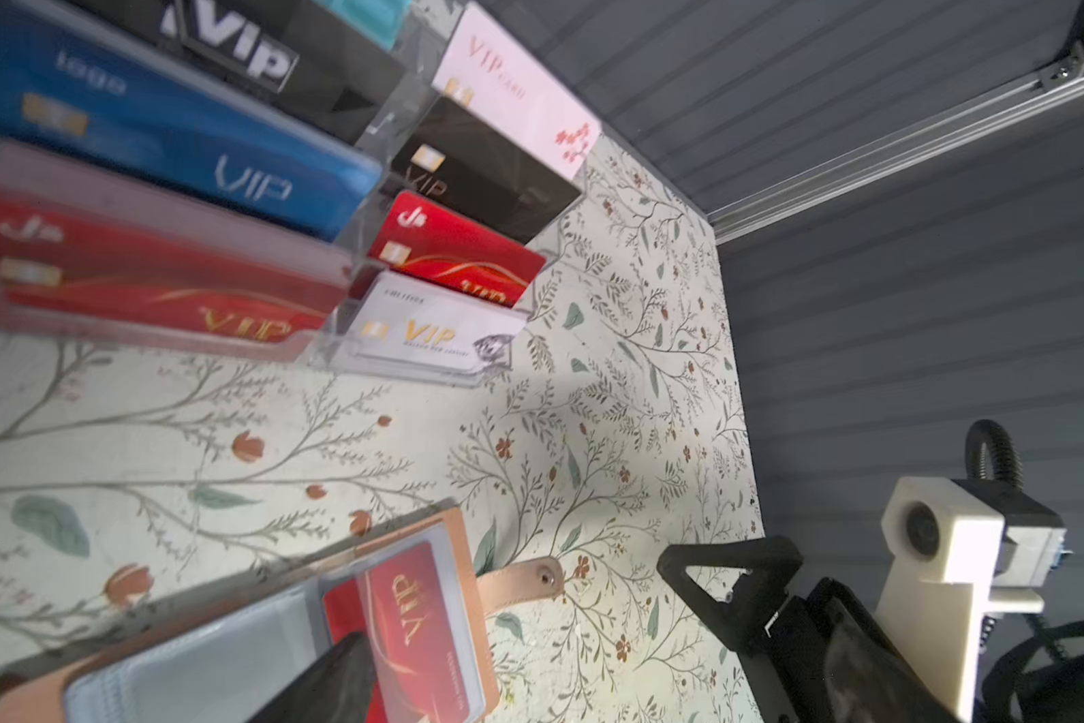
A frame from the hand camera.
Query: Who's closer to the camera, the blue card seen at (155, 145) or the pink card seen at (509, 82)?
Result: The blue card.
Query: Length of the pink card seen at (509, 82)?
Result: 8.2 centimeters.
